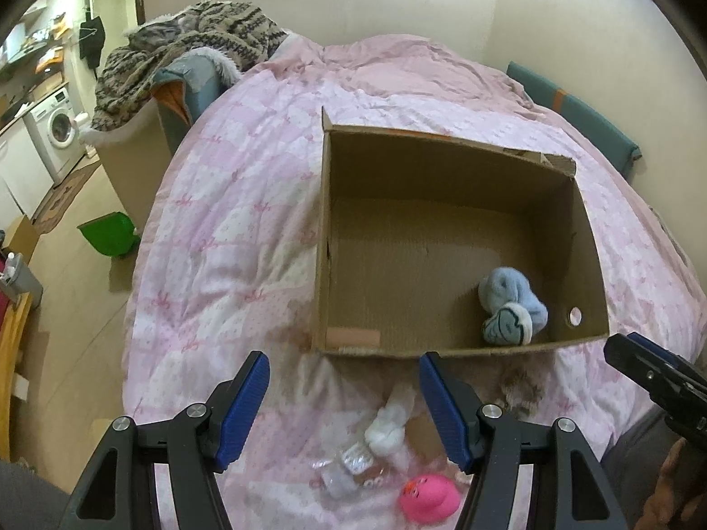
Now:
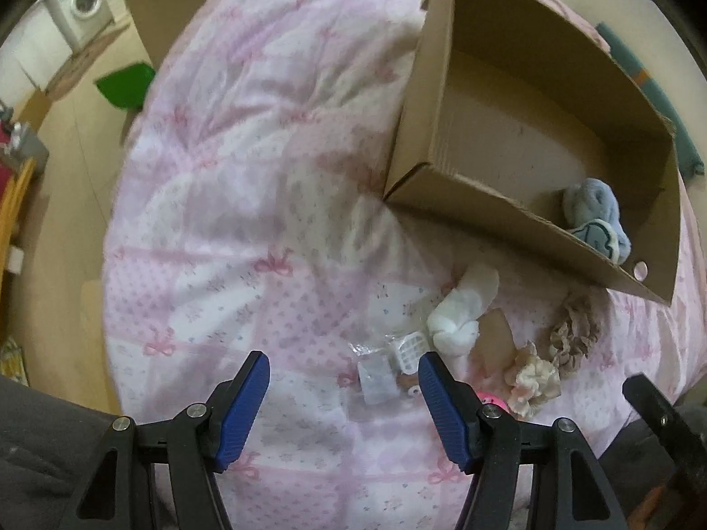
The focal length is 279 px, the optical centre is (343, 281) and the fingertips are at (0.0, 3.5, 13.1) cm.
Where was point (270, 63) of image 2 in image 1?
[221, 250]
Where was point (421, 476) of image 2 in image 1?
out of view
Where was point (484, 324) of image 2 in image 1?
[414, 426]
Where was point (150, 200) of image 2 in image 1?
[154, 370]
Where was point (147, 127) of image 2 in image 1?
[140, 310]
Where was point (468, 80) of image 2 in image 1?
[370, 224]
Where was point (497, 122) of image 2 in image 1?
[402, 255]
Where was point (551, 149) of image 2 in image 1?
[459, 254]
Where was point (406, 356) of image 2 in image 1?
[352, 462]
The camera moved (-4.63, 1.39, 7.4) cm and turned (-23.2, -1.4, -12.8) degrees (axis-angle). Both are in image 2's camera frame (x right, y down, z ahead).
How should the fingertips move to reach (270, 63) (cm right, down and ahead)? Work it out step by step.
In image 1: (221, 250)
Lens distortion: too large to triangulate
Estimated depth ≈ 18.8 cm
Right of the camera ≈ -6.6 cm
Down from the camera ≈ -19.7 cm
Offset = (right, down, depth) - fingertips = (-6.6, -19.7, 18.8) - (0.0, 3.5, 13.1) = (-6.6, -23.2, 5.7) cm
Between the fingers? no
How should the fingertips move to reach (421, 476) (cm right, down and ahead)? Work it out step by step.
In image 1: out of view, so can't triangulate
Estimated depth ≈ 14.1 cm
Right of the camera ≈ 5.0 cm
Down from the camera ≈ 12.5 cm
Offset = (right, down, depth) - fingertips = (5.0, 12.5, 14.1) - (0.0, 3.5, 13.1) = (5.0, 9.0, 1.0) cm
Between the fingers? no
